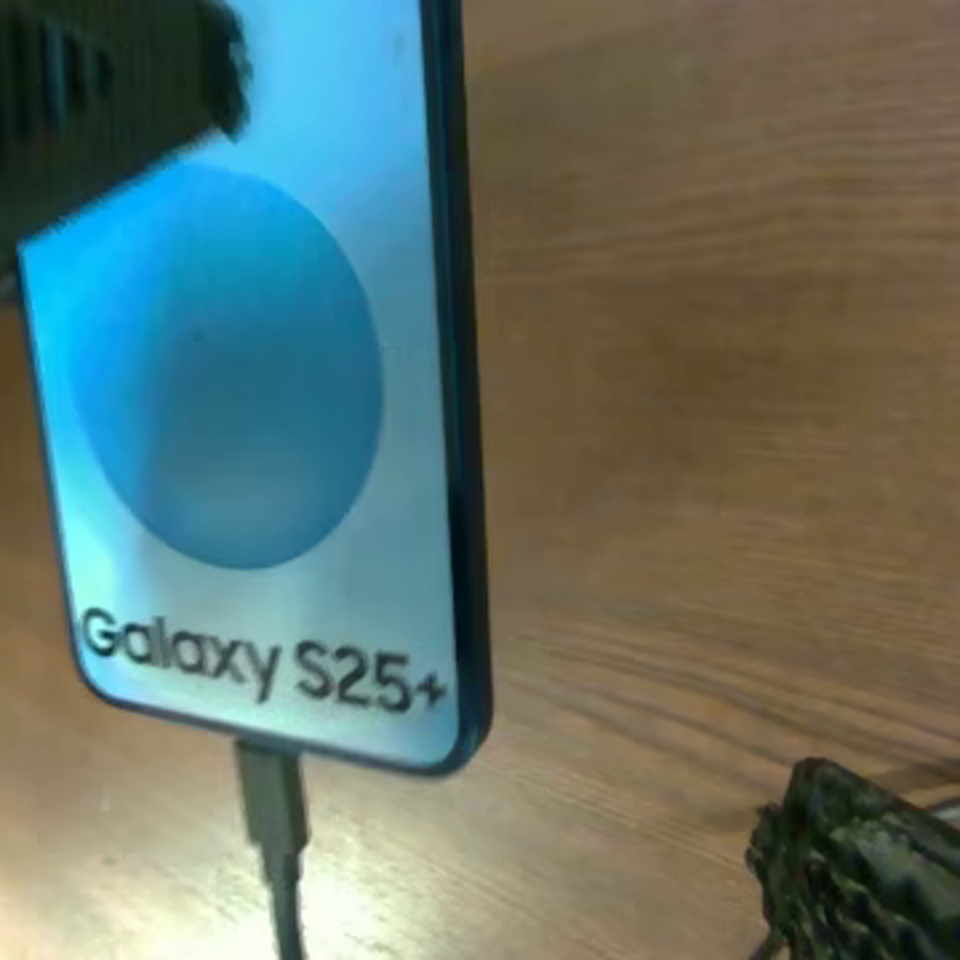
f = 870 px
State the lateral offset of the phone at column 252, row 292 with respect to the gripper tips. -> 1.6 cm to the left
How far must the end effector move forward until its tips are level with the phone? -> About 4.2 cm
